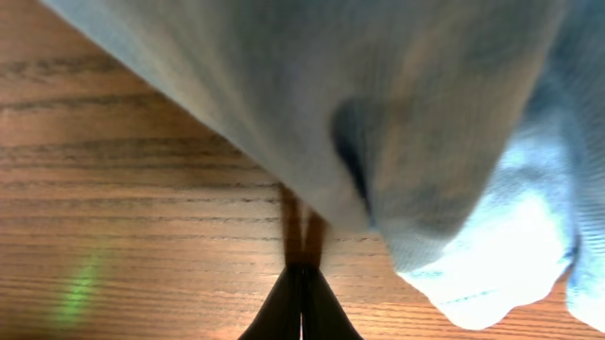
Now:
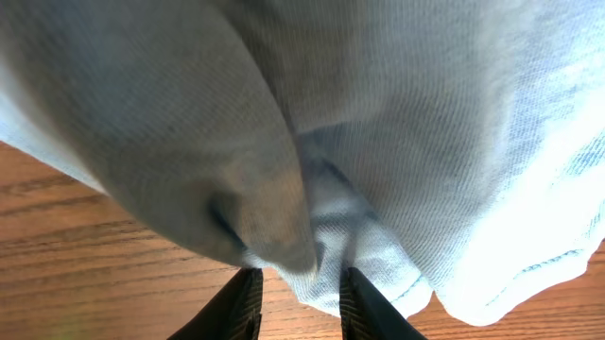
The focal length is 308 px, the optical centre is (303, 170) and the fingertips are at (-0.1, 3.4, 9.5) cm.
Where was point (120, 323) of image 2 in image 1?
[156, 264]
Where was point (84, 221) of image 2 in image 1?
[124, 133]
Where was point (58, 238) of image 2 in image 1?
[90, 152]
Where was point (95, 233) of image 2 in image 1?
[137, 151]
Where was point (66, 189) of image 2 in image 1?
[101, 79]
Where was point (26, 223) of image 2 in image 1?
[49, 124]
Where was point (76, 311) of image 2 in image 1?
[108, 244]
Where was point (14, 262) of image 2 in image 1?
[35, 175]
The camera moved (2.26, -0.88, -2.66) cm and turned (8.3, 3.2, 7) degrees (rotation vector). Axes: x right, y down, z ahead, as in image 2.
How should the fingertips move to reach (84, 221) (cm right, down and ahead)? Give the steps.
Same point in image 1: (124, 133)
Lens distortion: small
Without the rotation = (124, 133) rotated by (-8.3, -3.2, -7) degrees = (100, 201)
Disparity in y = 201 - 221 = -20 px
Pixels from centre = 201 - 170 = 31 px
Depth = (focal length · move down - pixels from centre · move ahead) / disparity = (308 · (-0.88) - 31 · (-2.66)) / (-20) = (-271.04 - (-82.46)) / (-20) = -188.58 / (-20) = 9.4 cm
Right of the camera = (x - centre x) · depth / focal length = (84 - 303) · 9.4 / 308 = -6.7 cm
Down from the camera = (y - centre y) · depth / focal length = (221 - 170) · 9.4 / 308 = 1.6 cm
Offset = (right, down, depth) - fingertips = (-6.7, 1.6, 9.4) - (-0.1, 3.4, 9.5) = (-6.6, -1.8, -0.1) cm
Between the fingers? no
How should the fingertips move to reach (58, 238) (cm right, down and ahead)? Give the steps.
Same point in image 1: (90, 152)
Lens distortion: small
Without the rotation = (90, 152) rotated by (-8.3, -3.2, -7) degrees = (64, 225)
Disparity in y = 225 - 238 = -13 px
Pixels from centre = 225 - 170 = 55 px
Depth = (focal length · move down - pixels from centre · move ahead) / disparity = (308 · (-0.88) - 55 · (-2.66)) / (-13) = (-271.04 - (-146.3)) / (-13) = -124.74 / (-13) = 9.6 cm
Right of the camera ≈ -7.8 cm
Down from the camera ≈ 2.2 cm
Offset = (right, down, depth) - fingertips = (-7.8, 2.2, 9.6) - (-0.1, 3.4, 9.5) = (-7.7, -1.2, 0.1) cm
Between the fingers? no
